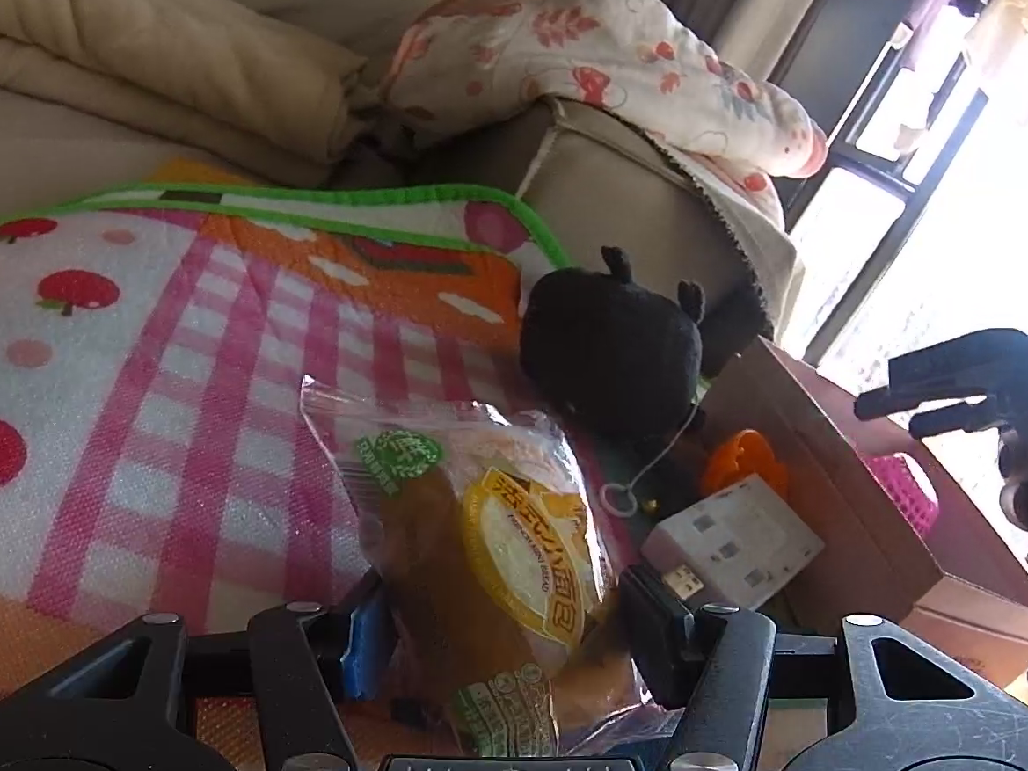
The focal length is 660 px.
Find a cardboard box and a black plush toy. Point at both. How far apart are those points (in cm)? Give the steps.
Cardboard box: pixel (958, 586), depth ~ 21.2 cm
Black plush toy: pixel (611, 352), depth ~ 27.8 cm
Difference in the image plane ~ 16.6 cm
Depth difference = 27.8 - 21.2 = 6.6 cm
Straight-line distance = sqrt(difference in the image plane**2 + depth difference**2) = sqrt(16.6**2 + 6.6**2) = 17.9 cm
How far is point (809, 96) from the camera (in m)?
0.95
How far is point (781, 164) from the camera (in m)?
0.53
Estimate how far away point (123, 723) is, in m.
0.06
